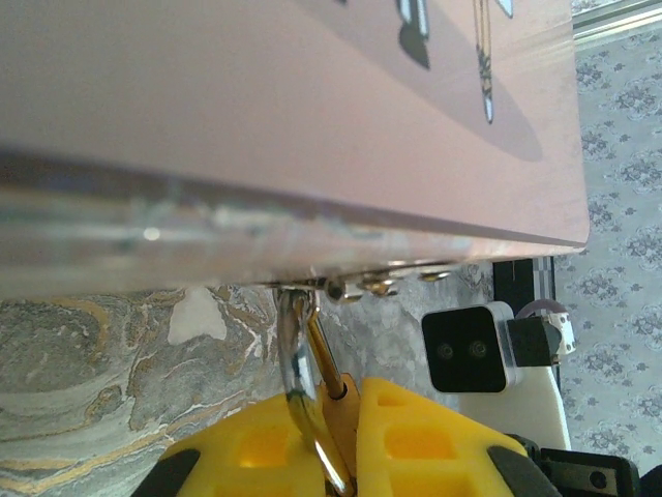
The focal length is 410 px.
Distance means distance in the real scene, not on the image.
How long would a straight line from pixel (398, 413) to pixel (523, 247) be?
4.6 cm
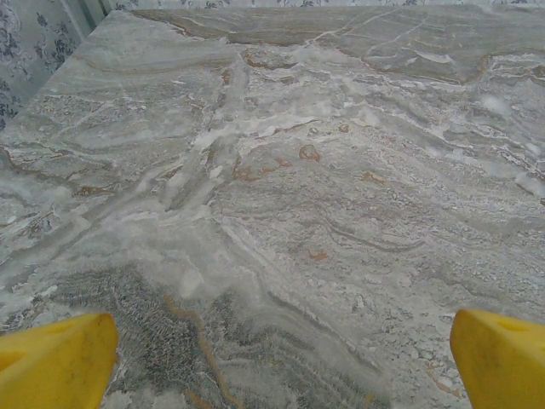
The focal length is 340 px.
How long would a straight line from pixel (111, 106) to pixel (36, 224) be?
11.3 cm
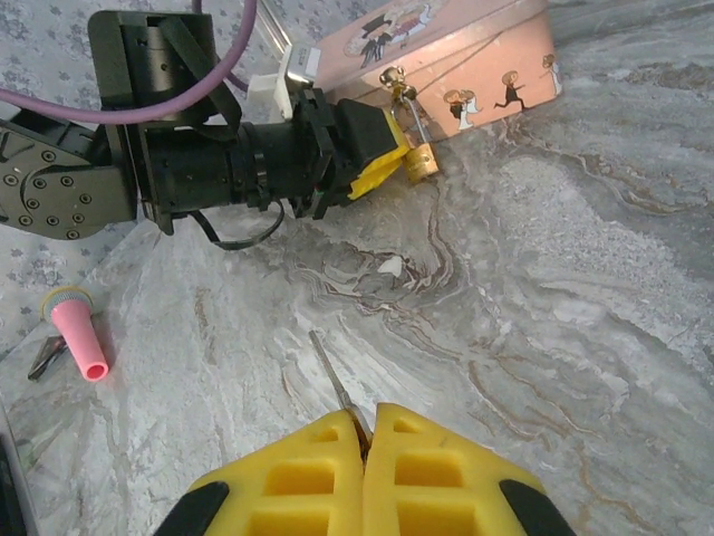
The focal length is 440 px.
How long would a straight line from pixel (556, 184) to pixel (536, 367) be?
13.8 cm
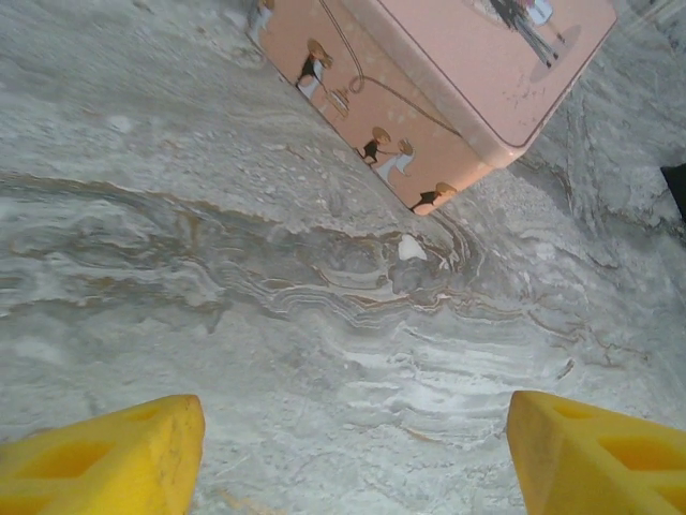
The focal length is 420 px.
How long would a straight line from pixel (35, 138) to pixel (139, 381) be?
12.3 cm
